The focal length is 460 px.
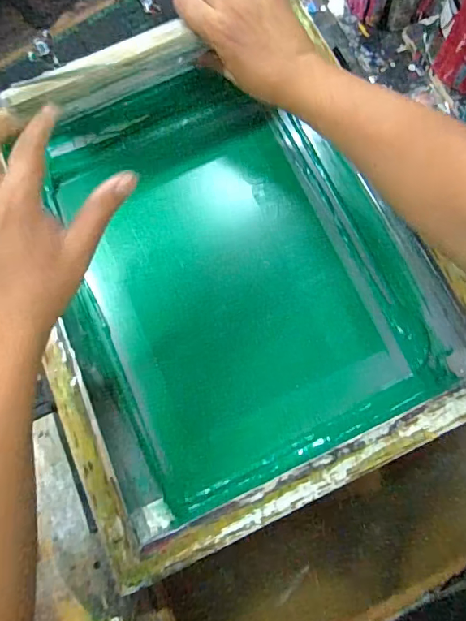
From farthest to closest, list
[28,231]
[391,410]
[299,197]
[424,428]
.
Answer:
1. [299,197]
2. [391,410]
3. [424,428]
4. [28,231]

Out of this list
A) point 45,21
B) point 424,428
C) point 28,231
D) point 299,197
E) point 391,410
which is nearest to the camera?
point 28,231

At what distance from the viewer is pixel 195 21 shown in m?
0.40

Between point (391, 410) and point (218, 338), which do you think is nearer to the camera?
point (391, 410)

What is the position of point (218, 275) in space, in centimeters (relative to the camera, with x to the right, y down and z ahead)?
(-1.2, -4.2, 50.2)

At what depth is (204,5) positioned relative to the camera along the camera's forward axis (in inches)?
15.30

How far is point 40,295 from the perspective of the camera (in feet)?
1.09

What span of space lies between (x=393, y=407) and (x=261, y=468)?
0.14 metres

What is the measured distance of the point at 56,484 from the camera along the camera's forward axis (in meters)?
0.48

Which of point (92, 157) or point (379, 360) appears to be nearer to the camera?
point (379, 360)

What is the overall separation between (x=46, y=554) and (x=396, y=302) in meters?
0.41

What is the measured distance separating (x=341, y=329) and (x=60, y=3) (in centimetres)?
105.7

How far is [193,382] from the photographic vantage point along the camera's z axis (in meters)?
0.49

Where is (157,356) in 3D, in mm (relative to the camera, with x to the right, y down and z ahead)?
(-73, 43, 493)

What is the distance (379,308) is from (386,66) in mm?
297

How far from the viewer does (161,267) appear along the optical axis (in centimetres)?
50.5

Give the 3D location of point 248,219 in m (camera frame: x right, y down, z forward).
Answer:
(0.020, -0.104, 0.504)

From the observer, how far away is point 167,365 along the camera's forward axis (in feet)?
1.61

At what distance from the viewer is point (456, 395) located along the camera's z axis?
40.7 cm

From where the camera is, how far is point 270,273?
1.622 ft

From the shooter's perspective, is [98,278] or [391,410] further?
[98,278]

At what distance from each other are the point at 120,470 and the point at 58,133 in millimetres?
369

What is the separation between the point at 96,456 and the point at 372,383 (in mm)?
264
